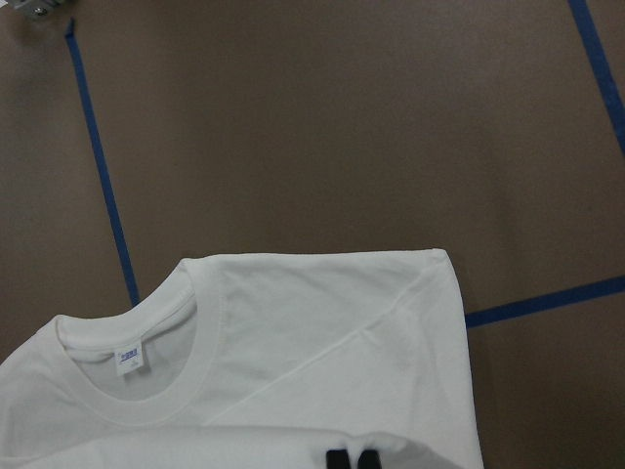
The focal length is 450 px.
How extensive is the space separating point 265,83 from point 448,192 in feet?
0.56

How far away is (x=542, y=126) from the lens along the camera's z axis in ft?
1.01

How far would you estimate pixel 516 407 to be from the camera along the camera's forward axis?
308mm

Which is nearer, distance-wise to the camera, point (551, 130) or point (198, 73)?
point (551, 130)

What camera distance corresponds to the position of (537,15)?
1.015ft

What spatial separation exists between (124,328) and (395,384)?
0.24 meters

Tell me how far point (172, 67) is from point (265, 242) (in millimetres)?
175

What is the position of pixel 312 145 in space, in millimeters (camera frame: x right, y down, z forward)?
(-1, -69, 353)

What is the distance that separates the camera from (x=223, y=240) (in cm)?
37.4

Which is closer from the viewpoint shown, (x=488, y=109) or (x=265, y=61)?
(x=488, y=109)

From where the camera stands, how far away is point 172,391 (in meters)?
0.38

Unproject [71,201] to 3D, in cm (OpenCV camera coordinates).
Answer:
(-22.5, -2.9, 41.9)

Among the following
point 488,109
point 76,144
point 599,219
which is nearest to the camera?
point 599,219

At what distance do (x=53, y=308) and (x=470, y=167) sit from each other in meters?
0.39

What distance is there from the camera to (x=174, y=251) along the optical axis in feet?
1.27

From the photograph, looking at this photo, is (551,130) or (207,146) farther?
(207,146)

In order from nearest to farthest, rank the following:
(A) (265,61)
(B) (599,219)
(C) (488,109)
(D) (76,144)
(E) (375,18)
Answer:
(B) (599,219)
(C) (488,109)
(E) (375,18)
(A) (265,61)
(D) (76,144)

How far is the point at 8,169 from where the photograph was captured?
44.3cm

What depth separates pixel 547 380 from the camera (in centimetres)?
30.3

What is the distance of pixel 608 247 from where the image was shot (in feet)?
0.96

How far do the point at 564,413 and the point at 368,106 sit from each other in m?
0.25

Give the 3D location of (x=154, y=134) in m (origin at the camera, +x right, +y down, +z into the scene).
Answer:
(-0.139, -0.086, 0.395)

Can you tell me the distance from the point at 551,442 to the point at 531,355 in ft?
0.19
